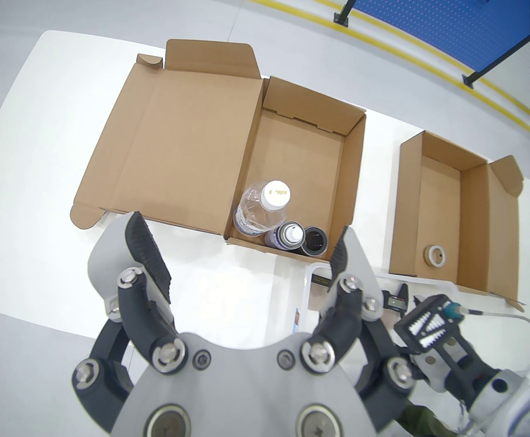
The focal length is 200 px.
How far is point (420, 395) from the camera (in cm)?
37.7
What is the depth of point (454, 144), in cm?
42.6
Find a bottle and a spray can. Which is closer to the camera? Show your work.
Bottle: at (258, 214), depth ≈ 25.9 cm
Spray can: at (287, 237), depth ≈ 29.9 cm
Compare the depths: 25.9 < 29.9
Answer: bottle
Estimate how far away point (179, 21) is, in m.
1.313
